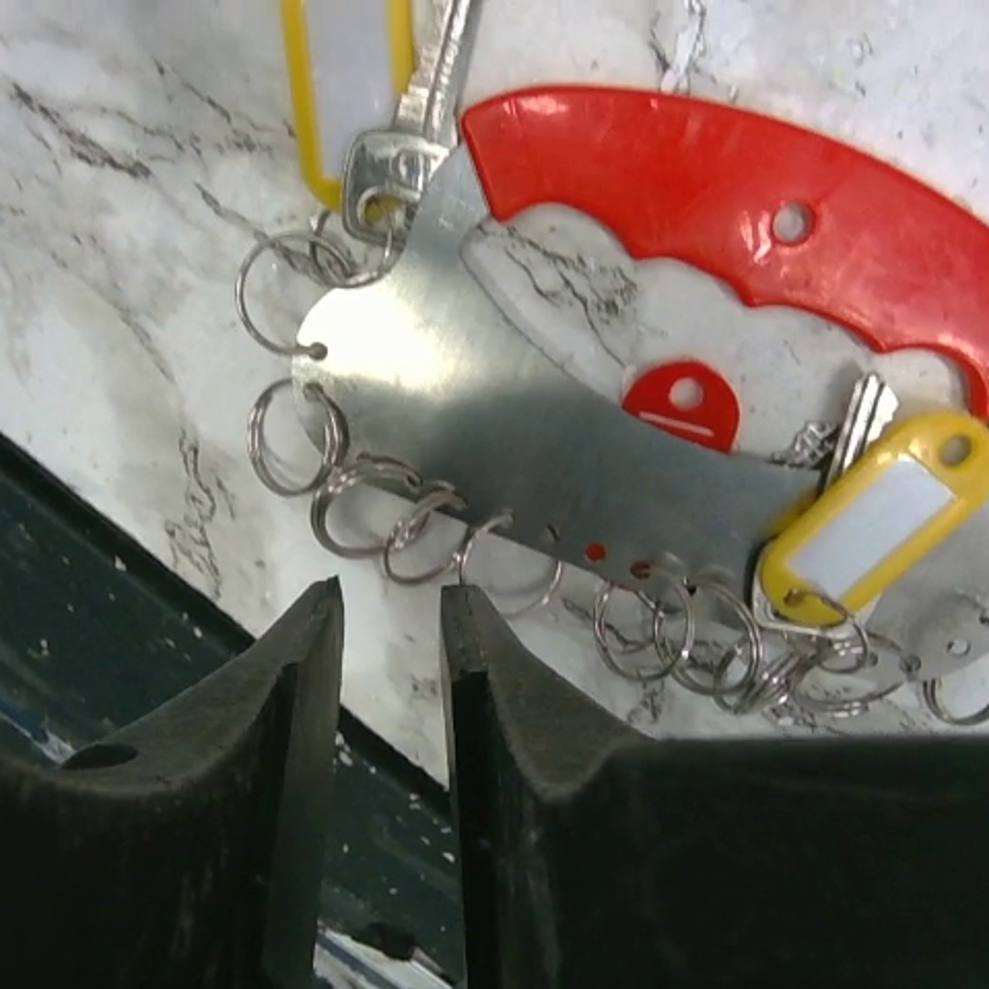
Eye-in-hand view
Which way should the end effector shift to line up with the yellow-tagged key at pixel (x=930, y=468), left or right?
Right.
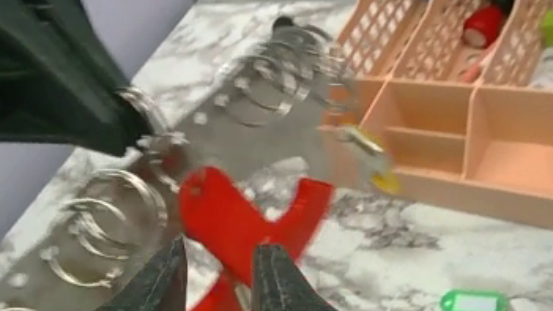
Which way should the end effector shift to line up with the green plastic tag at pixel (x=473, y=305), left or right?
Right.
